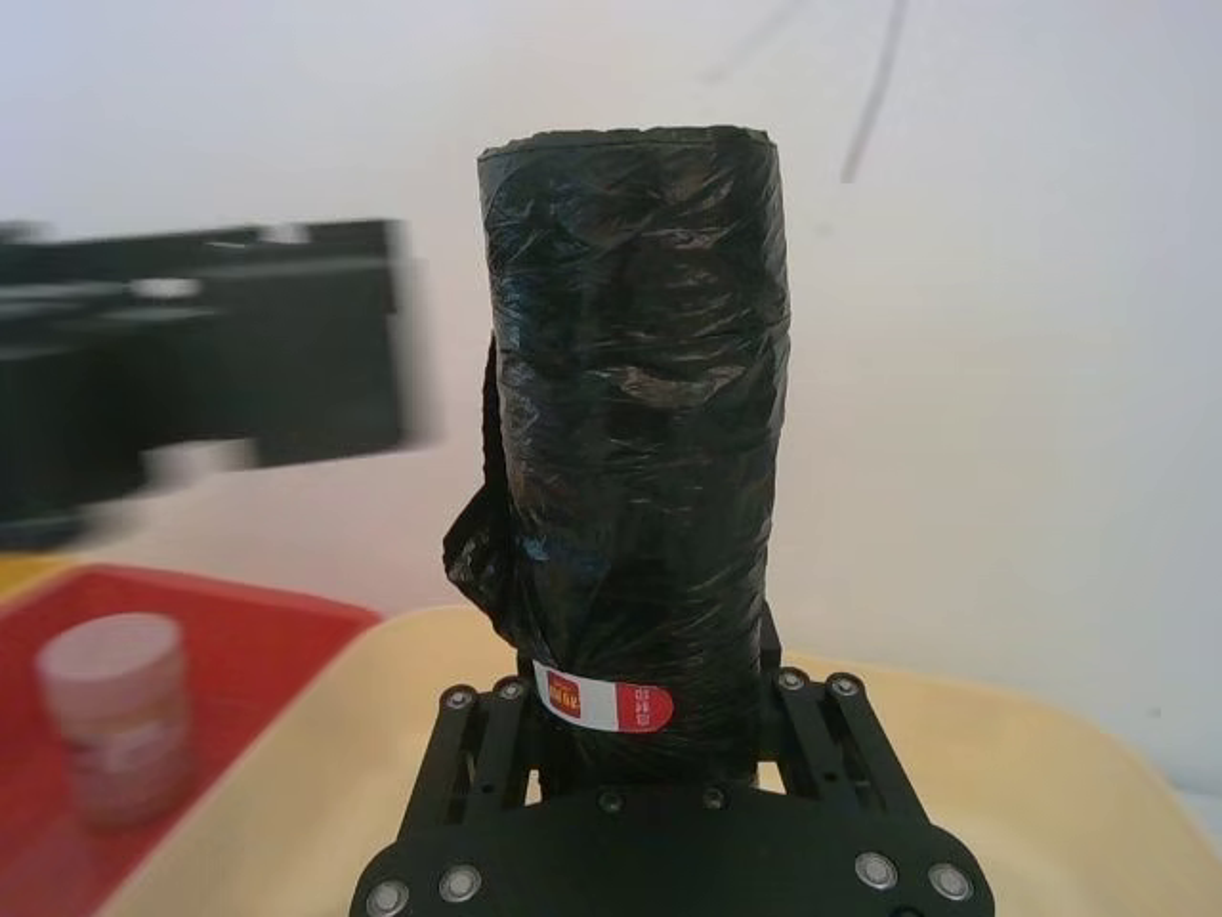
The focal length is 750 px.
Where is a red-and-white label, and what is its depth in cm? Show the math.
Pixel: (602, 703)
Opposite edges: (537, 690), (670, 718)
Size in pixels = sqrt((670 - 537)^2 + (718 - 690)^2) = 136 px
Actual size: about 2.4 cm
Distance = focal length * actual size / size in pixels = 750 * 2.4 / 136 = 13.2 cm
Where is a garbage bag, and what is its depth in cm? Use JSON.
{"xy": [631, 419], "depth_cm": 10.7}
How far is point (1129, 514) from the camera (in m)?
0.36
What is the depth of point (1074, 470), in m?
0.36
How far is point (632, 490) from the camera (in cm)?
11.1
